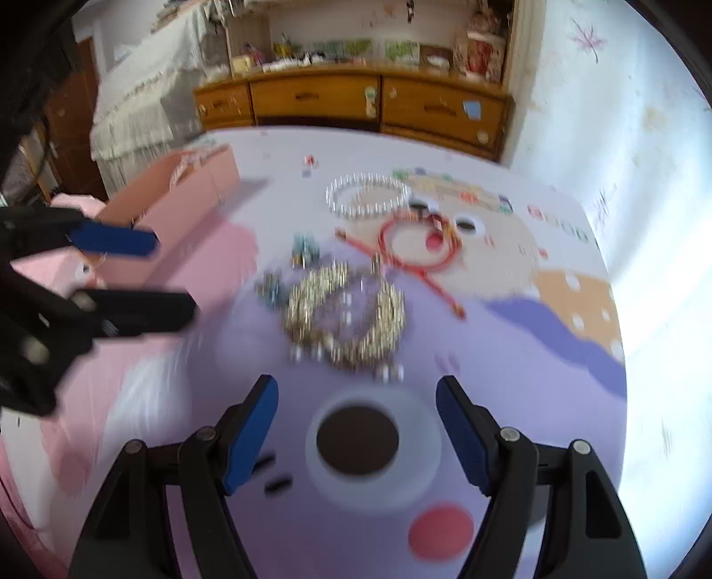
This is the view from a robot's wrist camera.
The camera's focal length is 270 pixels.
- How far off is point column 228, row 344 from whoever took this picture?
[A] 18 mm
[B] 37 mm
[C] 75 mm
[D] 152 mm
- [D]
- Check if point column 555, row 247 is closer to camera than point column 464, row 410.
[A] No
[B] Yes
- [A]
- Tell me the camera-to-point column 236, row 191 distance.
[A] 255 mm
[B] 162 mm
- [A]
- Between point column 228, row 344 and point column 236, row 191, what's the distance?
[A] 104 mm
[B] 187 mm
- [B]
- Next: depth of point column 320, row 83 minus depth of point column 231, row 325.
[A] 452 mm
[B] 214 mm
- [A]
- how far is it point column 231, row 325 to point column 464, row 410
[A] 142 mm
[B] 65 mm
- [A]
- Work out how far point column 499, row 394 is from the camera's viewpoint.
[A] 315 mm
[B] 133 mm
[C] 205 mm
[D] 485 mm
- [B]
